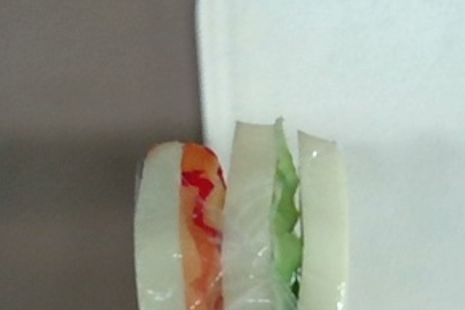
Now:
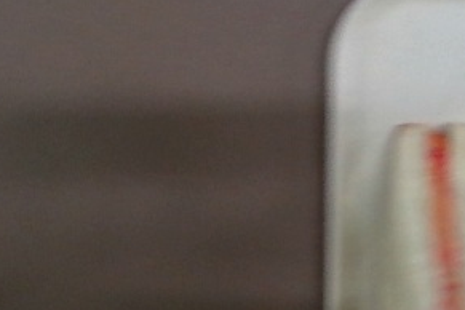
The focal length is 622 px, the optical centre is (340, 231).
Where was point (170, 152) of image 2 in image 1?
[32, 125]
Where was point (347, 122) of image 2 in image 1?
[223, 83]
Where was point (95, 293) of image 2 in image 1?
out of view
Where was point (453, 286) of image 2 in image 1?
hidden
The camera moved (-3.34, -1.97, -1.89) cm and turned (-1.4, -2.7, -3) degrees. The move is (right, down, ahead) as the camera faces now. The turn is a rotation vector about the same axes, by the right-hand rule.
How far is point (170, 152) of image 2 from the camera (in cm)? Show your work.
In image 1: (32, 125)
Lens distortion: small
Corrected for the turn = (32, 125) rotated by (1.4, 2.7, 3) degrees = (73, 97)
Shift in x = 73 - 170 = -97 px
Pixels from centre = 73 - 340 = -267 px
Depth = (focal length * move right - pixels from centre * move ahead) / shift = (622 * (-3.34) - (-267) * (-1.89)) / (-97) = (-2077.48 - 504.63) / (-97) = -2582.11 / (-97) = 26.6 cm
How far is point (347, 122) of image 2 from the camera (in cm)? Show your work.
In image 1: (223, 83)
Lens distortion: small
Corrected for the turn = (223, 83) rotated by (1.4, 2.7, 3) degrees = (261, 63)
Shift in x = 261 - 347 = -86 px
Pixels from centre = 261 - 340 = -79 px
Depth = (focal length * move right - pixels from centre * move ahead) / shift = (622 * (-3.34) - (-79) * (-1.89)) / (-86) = (-2077.48 - 149.31) / (-86) = -2226.79 / (-86) = 25.9 cm
